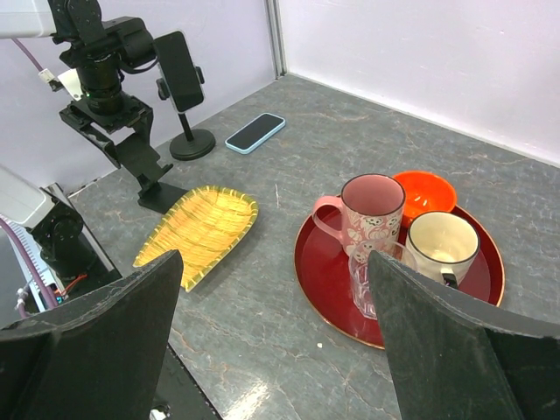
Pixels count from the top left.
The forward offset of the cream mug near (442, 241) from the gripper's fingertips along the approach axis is 20 cm.
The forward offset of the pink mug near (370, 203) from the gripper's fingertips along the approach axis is 24 cm.
